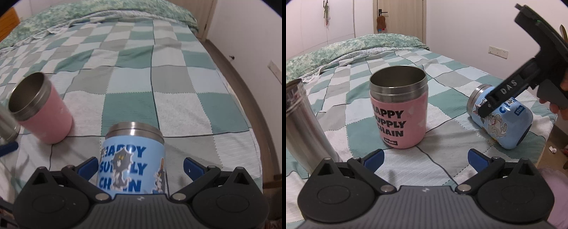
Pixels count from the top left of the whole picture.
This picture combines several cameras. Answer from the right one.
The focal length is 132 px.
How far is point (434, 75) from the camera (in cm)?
44.7
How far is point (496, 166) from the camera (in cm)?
7.9
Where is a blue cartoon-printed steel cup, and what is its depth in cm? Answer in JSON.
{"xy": [504, 121], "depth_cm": 17.1}
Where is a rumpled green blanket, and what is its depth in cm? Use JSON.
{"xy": [339, 47], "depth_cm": 65.0}
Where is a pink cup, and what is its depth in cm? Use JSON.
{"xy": [398, 109], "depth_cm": 15.1}
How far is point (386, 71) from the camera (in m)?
0.18
